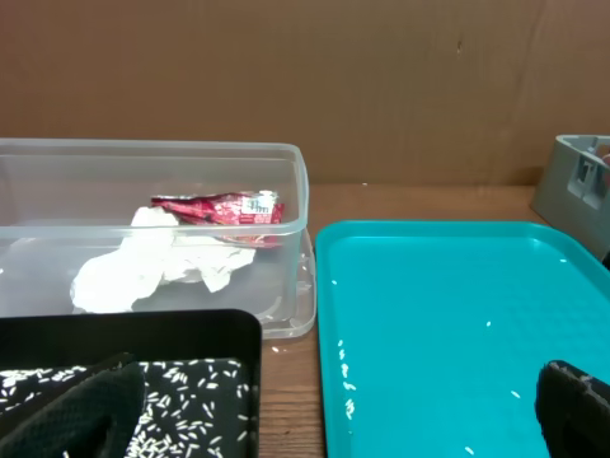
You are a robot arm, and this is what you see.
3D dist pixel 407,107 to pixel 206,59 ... 276 mm
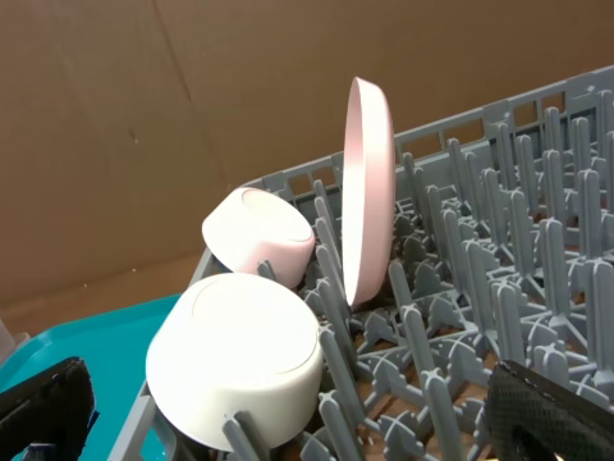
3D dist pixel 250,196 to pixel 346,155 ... 107 mm
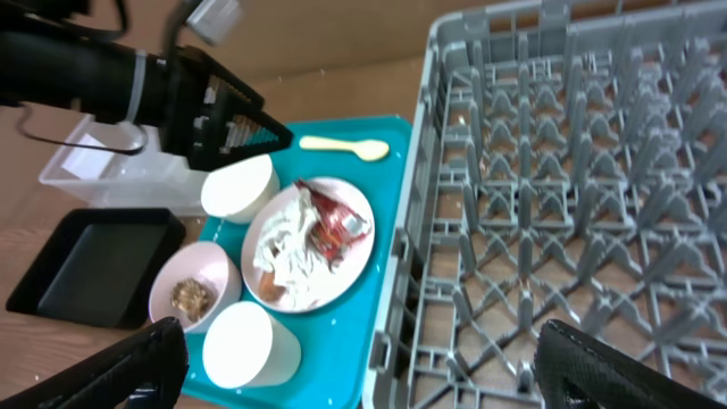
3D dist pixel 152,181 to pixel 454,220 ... 442 mm
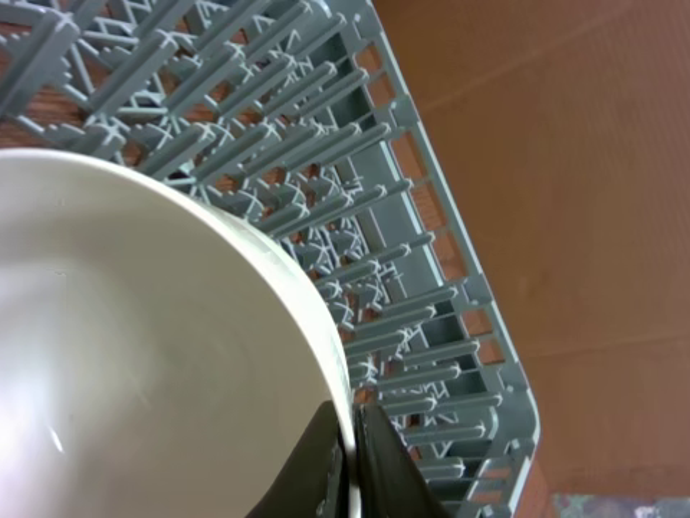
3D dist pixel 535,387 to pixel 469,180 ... 292 mm
